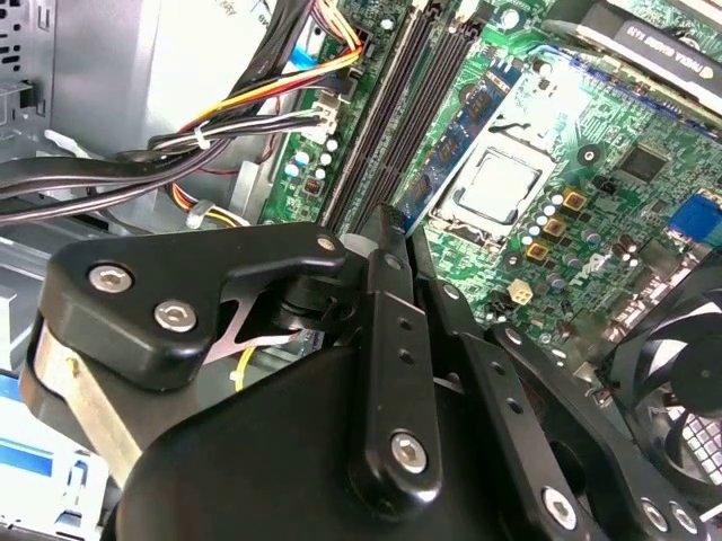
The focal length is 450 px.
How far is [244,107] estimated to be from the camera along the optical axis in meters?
0.195

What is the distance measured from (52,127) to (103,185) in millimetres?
133

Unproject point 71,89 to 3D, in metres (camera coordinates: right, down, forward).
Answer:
(-0.171, -0.105, 0.262)

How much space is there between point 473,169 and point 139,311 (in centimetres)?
21.2

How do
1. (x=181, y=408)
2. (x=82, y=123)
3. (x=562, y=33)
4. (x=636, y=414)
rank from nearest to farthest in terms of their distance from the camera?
1. (x=181, y=408)
2. (x=562, y=33)
3. (x=636, y=414)
4. (x=82, y=123)

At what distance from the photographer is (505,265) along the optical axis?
0.938ft

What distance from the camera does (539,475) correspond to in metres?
0.070

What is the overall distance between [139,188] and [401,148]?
0.134 m

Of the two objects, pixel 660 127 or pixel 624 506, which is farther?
pixel 660 127

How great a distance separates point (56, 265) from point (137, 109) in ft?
0.762

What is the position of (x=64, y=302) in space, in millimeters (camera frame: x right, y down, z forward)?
(-46, 6, 69)

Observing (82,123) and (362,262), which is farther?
(82,123)

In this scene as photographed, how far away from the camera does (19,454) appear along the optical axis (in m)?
0.171

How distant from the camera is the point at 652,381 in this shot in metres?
0.231

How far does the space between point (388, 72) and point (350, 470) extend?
0.670ft

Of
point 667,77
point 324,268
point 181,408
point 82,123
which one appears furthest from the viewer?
point 82,123

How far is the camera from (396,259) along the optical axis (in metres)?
0.128

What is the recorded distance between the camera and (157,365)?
0.069 metres

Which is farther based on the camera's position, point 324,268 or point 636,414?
point 636,414

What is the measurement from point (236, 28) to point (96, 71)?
0.291 feet

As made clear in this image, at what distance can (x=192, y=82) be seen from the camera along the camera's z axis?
0.256 m

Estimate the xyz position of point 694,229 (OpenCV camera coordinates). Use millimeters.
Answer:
(186, -21, 246)

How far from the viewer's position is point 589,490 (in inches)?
3.43
